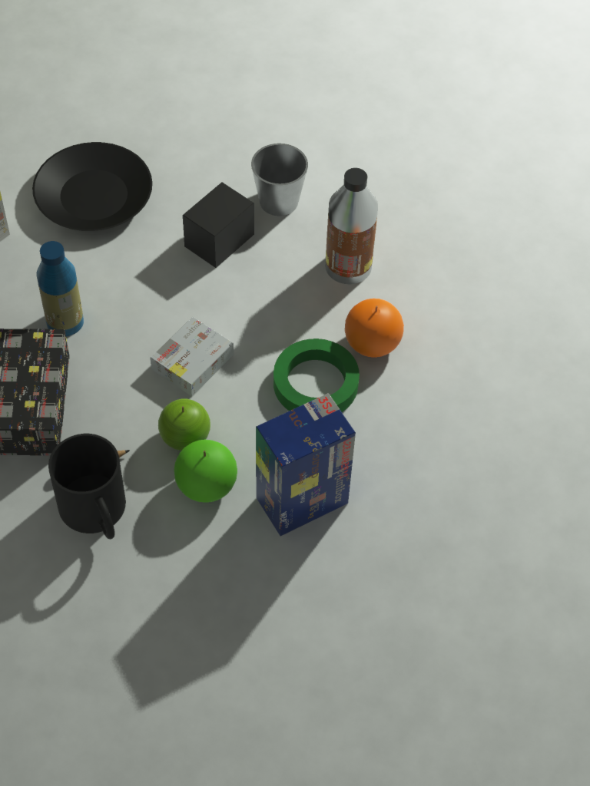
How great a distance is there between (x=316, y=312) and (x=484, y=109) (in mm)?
467

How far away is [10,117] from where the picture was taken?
2105 millimetres

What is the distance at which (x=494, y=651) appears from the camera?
5.388 ft

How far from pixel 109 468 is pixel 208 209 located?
406 millimetres

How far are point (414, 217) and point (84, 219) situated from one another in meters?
0.467

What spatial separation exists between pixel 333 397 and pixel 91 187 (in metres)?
0.503

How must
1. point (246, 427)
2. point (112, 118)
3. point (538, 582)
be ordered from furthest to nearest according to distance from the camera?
point (112, 118), point (246, 427), point (538, 582)

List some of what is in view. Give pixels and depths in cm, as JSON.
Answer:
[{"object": "mug", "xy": [87, 473], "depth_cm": 175.4}, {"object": "plate", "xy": [92, 186], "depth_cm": 202.6}]

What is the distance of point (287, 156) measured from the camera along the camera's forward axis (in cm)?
199.3

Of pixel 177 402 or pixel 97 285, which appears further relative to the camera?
pixel 97 285

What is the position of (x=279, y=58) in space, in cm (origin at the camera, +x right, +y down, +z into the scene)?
(-2.4, -51.8, 218.8)

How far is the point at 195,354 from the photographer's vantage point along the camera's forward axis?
1.836m

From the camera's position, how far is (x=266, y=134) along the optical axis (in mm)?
2097

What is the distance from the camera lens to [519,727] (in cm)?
159.1

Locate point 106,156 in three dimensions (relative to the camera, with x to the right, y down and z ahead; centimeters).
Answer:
(-27.3, -34.3, 204.7)

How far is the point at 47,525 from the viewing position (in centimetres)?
172.2

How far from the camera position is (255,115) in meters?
2.119

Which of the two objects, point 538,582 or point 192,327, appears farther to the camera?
point 192,327
